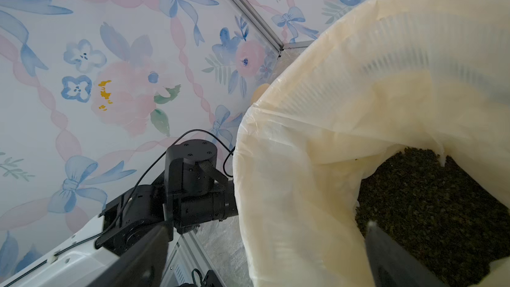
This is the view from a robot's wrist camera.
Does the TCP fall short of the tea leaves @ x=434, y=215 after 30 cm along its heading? no
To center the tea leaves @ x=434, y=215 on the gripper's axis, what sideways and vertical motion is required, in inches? It's 9.5 in right and 6.4 in down in the gripper's frame.
